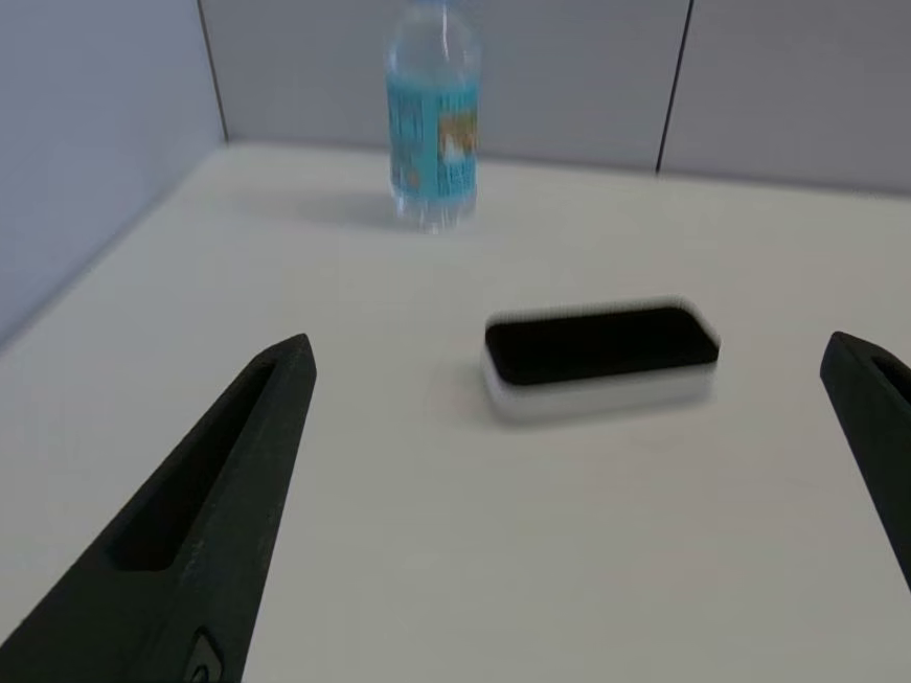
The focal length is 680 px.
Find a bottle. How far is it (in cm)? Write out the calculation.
Pixel: (435, 43)
Edges: (388, 116), (476, 116)
Span in the image = 476 - 388 = 88 px
Physical span ~ 6.1 cm
Depth = focal length * physical span / span in the image = 680 * 6.1 / 88 = 47.1 cm
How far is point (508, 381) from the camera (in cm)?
35.1
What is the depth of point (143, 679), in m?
0.06
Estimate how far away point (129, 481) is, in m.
0.32
